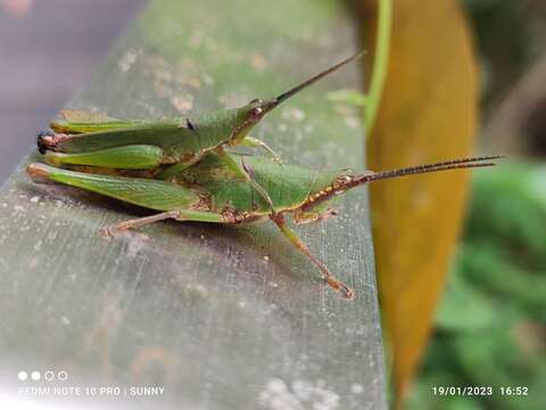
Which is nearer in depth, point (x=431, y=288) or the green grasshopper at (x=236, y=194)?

green grasshopper at (x=236, y=194)

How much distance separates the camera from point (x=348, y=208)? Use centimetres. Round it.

10

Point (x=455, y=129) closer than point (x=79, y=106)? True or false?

false

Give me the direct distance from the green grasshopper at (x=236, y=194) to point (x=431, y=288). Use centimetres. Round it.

3

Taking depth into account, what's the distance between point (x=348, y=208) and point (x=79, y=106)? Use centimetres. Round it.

3

